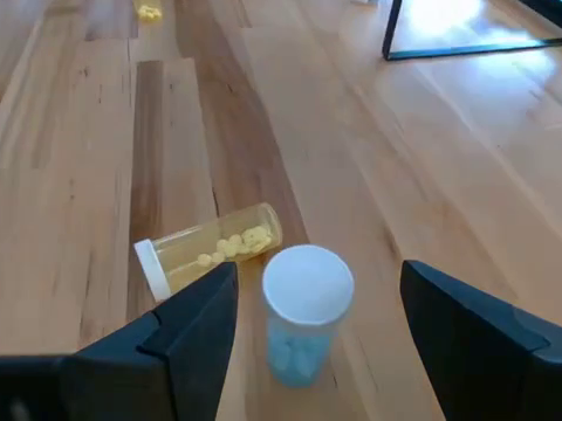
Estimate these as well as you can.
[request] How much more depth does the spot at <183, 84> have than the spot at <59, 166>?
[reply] Looks like 6.0 centimetres.
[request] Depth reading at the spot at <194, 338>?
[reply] Somewhere near 6.9 centimetres.
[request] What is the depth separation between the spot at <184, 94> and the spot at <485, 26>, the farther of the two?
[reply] About 9.3 centimetres further away.
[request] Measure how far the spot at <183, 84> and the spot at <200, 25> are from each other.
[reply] Just about 10.0 centimetres.
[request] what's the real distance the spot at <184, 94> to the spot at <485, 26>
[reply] 30.0 centimetres
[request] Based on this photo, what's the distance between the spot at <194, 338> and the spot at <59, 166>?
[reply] Around 19.1 centimetres, point to point.
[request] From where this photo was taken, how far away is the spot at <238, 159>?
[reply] 22.6 centimetres.
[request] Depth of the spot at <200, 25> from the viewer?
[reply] Its depth is about 34.3 centimetres.
